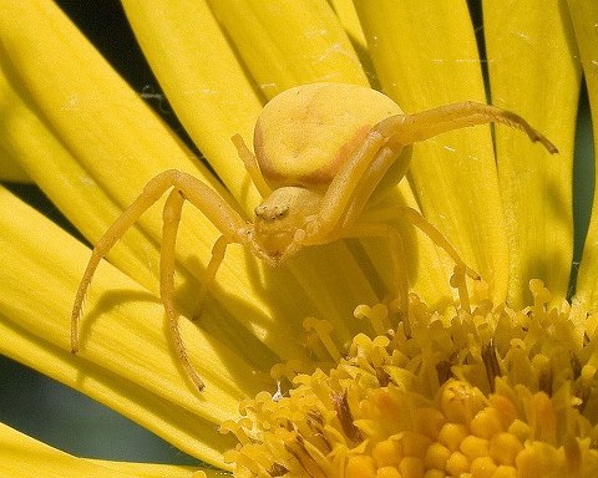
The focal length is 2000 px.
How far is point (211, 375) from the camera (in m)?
0.084
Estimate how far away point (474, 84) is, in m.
0.084
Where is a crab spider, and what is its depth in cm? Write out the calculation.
Pixel: (307, 184)
Edges: (79, 289), (493, 106)
Span in pixels = sqrt((493 - 79)^2 + (289 - 106)^2) = 453 px
Actual span ≈ 1.8 cm
Distance from the camera = focal length * actual span / span in pixels = 2000 * 1.8 / 453 = 7.9 cm
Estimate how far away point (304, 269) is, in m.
0.085
